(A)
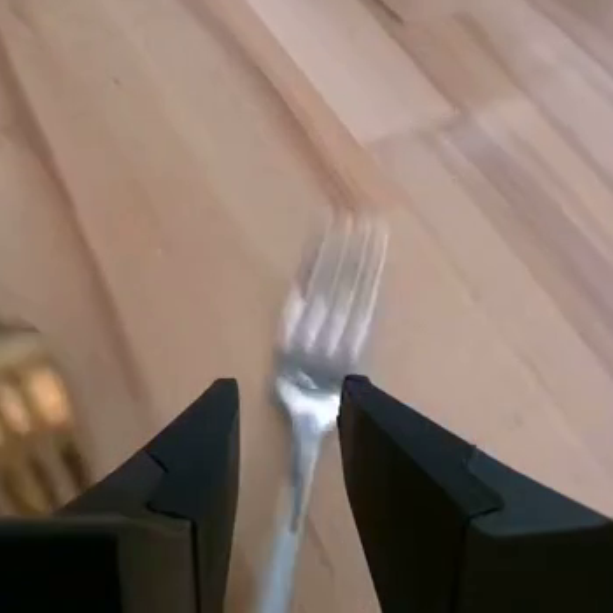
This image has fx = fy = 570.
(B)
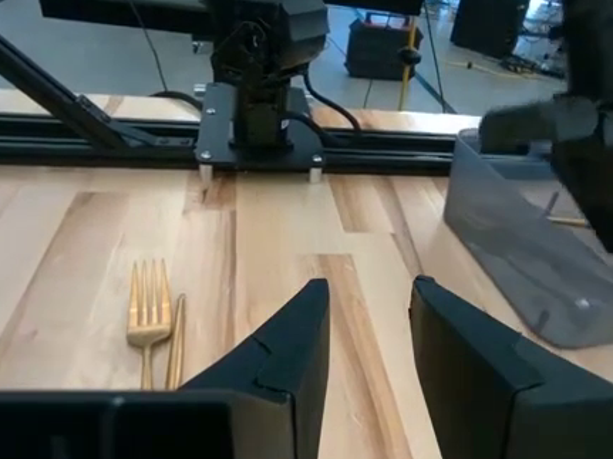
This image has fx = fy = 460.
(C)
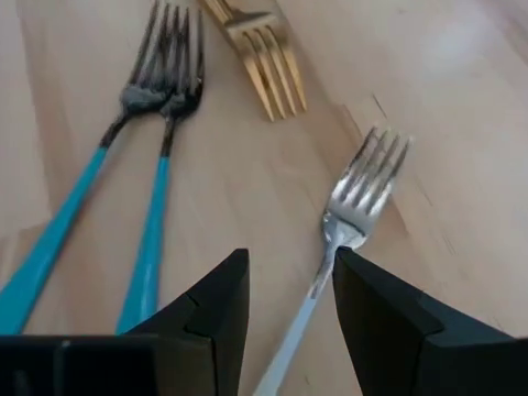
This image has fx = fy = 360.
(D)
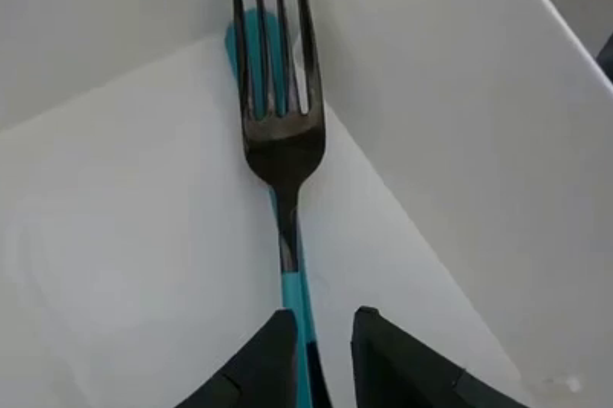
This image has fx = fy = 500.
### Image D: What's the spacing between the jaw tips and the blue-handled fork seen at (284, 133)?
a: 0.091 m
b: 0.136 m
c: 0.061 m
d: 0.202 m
c

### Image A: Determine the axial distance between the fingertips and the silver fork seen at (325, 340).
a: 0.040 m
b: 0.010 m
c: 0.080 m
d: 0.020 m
a

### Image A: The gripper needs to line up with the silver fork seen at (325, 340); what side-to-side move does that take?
right 0.011 m

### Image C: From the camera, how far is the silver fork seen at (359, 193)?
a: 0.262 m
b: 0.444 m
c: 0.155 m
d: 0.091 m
c

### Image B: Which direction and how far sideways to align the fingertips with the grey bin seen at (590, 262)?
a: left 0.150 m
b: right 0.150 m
b

